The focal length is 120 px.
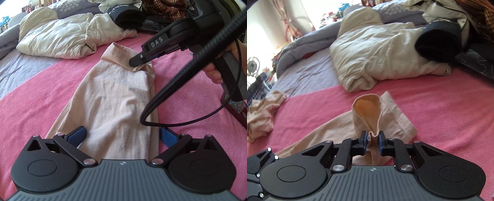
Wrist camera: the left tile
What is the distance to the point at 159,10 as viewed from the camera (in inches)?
16.46

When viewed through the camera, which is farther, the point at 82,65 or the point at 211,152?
the point at 82,65

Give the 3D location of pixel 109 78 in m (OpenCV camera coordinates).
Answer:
(-0.024, -0.038, 0.193)

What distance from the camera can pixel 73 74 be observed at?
223 millimetres

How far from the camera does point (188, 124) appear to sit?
0.146 m

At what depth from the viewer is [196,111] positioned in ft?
0.533

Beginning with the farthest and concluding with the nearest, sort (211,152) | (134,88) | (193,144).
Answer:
1. (134,88)
2. (193,144)
3. (211,152)

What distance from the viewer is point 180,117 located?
6.13 inches

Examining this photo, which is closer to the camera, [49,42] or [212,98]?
[212,98]

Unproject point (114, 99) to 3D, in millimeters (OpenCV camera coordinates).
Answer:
(-14, -1, 166)

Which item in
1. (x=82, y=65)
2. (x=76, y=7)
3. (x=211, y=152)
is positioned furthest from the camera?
(x=76, y=7)

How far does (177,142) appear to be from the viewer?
0.078 metres

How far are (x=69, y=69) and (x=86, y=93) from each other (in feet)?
0.373

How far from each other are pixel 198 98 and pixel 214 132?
7.2 cm

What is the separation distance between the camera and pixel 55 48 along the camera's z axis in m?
0.263

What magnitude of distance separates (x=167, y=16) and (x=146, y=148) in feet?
1.933

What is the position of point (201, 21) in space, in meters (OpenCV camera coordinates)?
(0.091, -0.093, 0.088)

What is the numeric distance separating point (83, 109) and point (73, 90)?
0.199 feet

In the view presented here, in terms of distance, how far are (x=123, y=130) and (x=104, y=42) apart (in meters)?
0.280

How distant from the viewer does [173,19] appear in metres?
0.421

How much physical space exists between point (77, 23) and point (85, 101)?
13.42 inches

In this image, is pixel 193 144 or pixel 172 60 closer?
pixel 193 144

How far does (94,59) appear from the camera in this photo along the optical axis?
10.38 inches
